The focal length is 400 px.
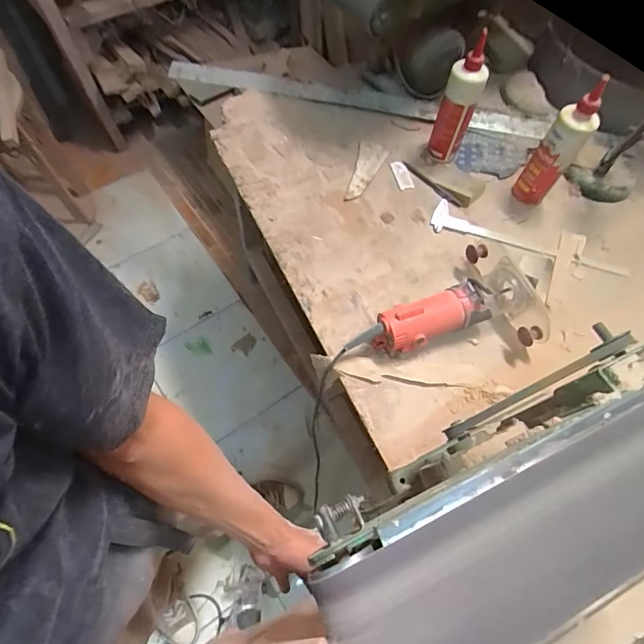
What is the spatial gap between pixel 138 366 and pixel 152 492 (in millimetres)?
154

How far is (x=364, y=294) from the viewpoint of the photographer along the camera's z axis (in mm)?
729

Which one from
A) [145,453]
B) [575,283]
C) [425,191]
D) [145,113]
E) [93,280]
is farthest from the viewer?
[145,113]

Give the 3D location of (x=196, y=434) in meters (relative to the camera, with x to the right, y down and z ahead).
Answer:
(-0.127, 0.114, 0.408)

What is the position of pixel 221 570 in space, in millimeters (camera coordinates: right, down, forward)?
(-279, 689, 1122)

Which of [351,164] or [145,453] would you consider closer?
[145,453]

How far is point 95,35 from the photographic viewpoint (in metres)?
1.275

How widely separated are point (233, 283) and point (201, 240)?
0.226 m

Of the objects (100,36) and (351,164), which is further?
(100,36)

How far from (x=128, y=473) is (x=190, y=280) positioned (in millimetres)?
1186

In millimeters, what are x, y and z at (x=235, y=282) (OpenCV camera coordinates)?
(-321, -144, 1495)

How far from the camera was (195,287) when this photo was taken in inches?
58.27

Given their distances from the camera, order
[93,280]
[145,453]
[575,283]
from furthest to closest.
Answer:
[575,283], [145,453], [93,280]

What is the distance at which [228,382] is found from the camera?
1.374m

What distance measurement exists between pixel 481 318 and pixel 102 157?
165.4 cm

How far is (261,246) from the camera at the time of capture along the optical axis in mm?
1220

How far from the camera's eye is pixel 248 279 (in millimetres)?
1488

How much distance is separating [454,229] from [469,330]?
22.3cm

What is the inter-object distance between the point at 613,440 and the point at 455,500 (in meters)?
0.159

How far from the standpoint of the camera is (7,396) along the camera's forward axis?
0.621ft

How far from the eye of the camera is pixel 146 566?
44.6 centimetres

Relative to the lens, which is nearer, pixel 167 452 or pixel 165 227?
pixel 167 452

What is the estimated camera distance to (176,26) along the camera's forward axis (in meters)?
1.325
